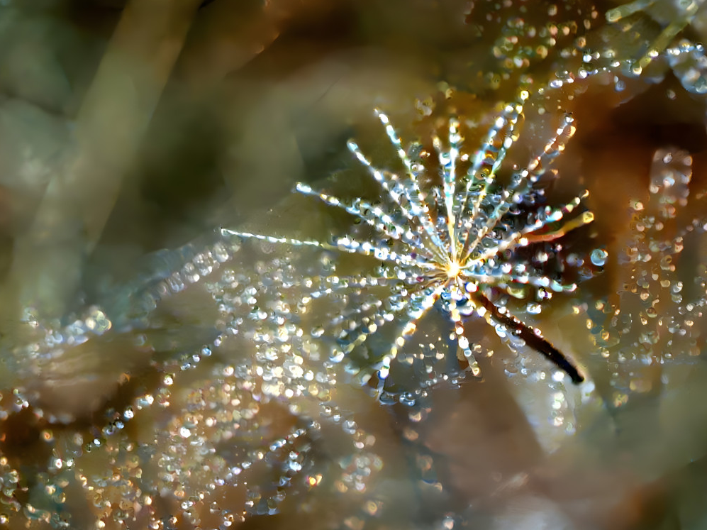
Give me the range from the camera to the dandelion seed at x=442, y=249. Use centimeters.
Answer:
2.4 cm
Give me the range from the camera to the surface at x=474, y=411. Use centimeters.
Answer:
2.5 cm
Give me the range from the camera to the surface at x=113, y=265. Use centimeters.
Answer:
2.5 cm
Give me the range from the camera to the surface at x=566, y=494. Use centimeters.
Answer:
2.5 cm
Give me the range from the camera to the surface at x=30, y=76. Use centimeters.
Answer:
2.6 cm
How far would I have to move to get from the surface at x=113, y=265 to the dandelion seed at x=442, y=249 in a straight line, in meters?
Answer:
0.012 m
